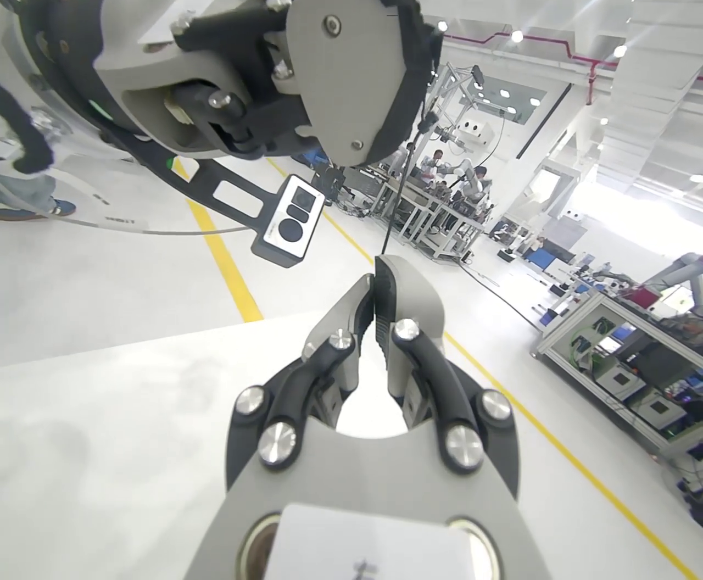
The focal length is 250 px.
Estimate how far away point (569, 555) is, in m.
1.05
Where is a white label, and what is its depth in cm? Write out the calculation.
Pixel: (318, 542)
Edges: (274, 542), (469, 542)
Size in pixels = 469 - 274 = 195 px
True size ≈ 3.4 cm
Depth = focal length * true size / size in pixels = 250 * 3.4 / 195 = 4.4 cm
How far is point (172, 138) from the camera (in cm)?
10.9
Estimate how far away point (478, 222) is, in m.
4.03
